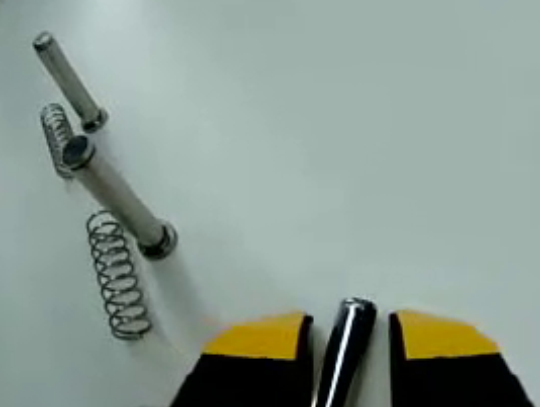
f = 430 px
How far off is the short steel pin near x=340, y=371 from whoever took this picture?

12 cm

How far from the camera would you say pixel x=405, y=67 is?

18 cm

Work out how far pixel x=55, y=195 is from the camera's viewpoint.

20 cm

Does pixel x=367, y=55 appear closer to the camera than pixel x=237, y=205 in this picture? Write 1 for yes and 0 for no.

0

